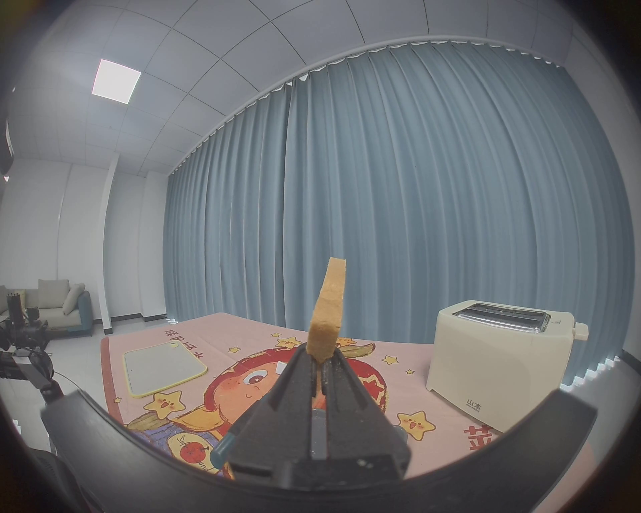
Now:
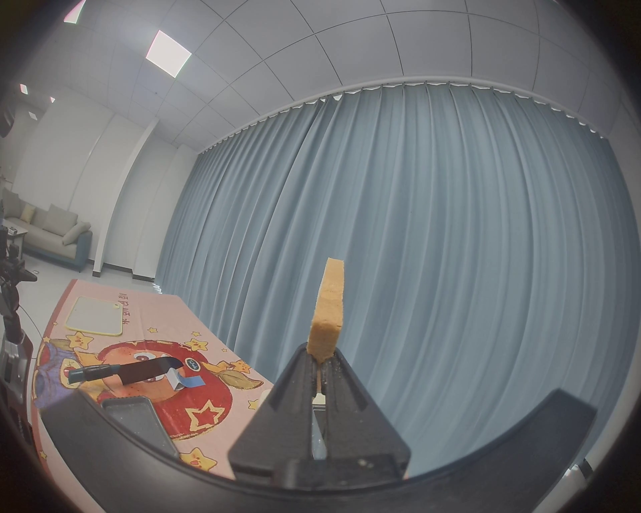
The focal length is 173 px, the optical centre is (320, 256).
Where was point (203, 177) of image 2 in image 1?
[184, 196]
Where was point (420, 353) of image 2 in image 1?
[462, 283]
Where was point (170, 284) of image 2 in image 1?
[187, 313]
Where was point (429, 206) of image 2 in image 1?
[431, 158]
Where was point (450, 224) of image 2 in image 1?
[453, 170]
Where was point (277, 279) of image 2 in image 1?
[311, 264]
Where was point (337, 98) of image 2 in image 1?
[303, 79]
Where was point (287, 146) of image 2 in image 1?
[270, 137]
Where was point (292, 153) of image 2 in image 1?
[279, 142]
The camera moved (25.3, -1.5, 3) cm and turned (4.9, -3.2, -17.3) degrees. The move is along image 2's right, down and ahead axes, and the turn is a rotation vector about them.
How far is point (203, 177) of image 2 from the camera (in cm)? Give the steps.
Same point in image 1: (184, 196)
Lens distortion: too large to triangulate
Depth ≈ 228.7 cm
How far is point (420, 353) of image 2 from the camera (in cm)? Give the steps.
Same point in image 1: (462, 283)
Lens distortion: too large to triangulate
Depth ≈ 66.5 cm
